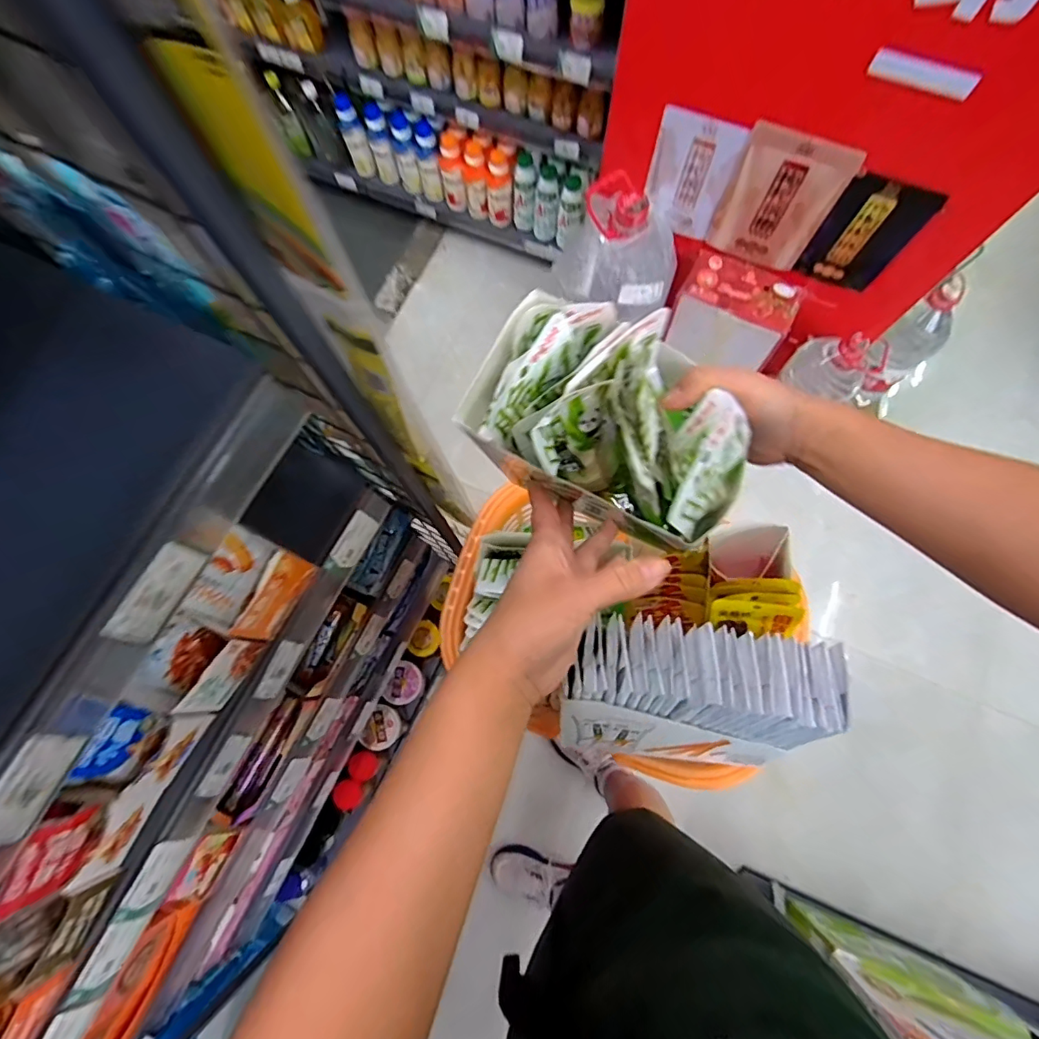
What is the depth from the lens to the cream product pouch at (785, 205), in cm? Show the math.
Edge pixels: (816, 137), (757, 265)
True size across the line of sight ≈ 26.0 cm
Apparent size = √((816 − 757)² + (265 − 137)²) = 141 px
Focal length ≈ 510 px
Distance = focal length × true size ÷ apparent size = 510 × 26.0 ÷ 141 = 94.0 cm
